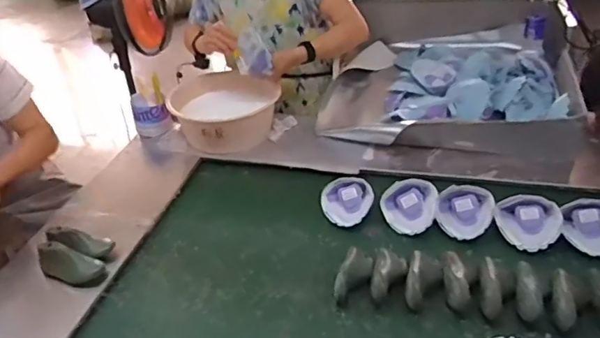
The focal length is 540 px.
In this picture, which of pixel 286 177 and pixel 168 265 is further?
pixel 286 177

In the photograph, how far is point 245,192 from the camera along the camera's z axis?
1.32m

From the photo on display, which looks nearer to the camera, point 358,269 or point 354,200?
point 358,269

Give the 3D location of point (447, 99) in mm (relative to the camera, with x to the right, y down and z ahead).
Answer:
(421, -198, 1530)

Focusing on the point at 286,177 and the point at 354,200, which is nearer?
the point at 354,200

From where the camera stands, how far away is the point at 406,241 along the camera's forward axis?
1.14m

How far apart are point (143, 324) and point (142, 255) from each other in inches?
7.22

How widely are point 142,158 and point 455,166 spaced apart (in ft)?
2.78

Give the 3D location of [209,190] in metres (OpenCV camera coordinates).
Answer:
(-0.224, 0.053, 1.332)

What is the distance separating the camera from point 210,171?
1395 mm

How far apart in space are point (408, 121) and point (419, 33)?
875 mm

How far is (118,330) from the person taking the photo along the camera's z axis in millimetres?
992

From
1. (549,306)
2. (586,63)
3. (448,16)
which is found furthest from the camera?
(448,16)

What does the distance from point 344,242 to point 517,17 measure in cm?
105.4

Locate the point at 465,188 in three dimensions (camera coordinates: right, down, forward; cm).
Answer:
(36.0, 4.3, 116.5)

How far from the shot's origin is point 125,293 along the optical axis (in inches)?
41.69

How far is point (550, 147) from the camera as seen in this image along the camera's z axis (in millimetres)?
1297

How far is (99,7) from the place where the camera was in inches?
69.24

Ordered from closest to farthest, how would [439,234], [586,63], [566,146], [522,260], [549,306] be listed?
[549,306] → [522,260] → [439,234] → [566,146] → [586,63]

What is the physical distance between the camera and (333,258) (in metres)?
1.14

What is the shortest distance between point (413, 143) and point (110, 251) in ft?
2.59

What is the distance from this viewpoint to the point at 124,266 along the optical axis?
43.39 inches

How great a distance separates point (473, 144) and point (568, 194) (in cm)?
24.9
